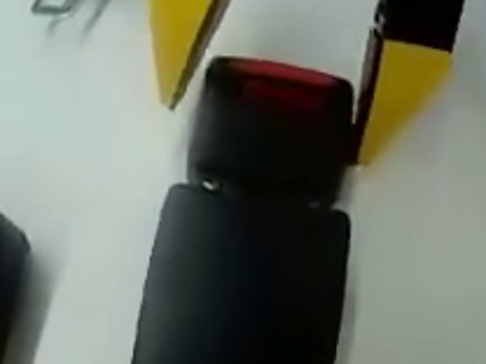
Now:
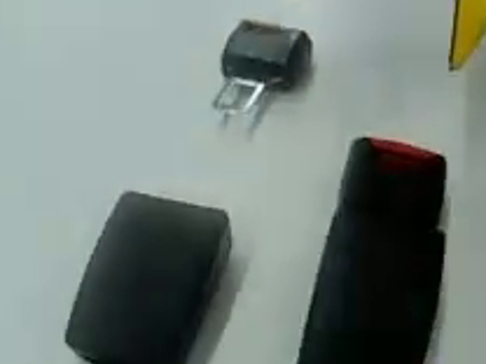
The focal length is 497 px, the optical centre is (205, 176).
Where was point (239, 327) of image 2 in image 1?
out of view
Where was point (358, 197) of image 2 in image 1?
[216, 158]
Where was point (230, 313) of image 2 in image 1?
[39, 345]
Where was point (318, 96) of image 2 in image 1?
out of view
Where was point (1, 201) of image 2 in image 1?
out of view
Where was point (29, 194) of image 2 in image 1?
out of view
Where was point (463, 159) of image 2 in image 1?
hidden
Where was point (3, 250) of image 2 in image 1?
out of view
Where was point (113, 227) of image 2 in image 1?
out of view
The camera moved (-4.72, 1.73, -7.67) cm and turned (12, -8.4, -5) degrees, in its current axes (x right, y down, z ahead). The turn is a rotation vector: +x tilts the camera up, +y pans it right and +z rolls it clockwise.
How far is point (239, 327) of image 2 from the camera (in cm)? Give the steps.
In image 1: out of view, so can't triangulate
Depth by eye ~ 20.5 cm
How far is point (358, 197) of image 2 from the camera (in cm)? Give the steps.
In image 1: (216, 158)
Lens distortion: too large to triangulate
Depth by eye ~ 21.8 cm
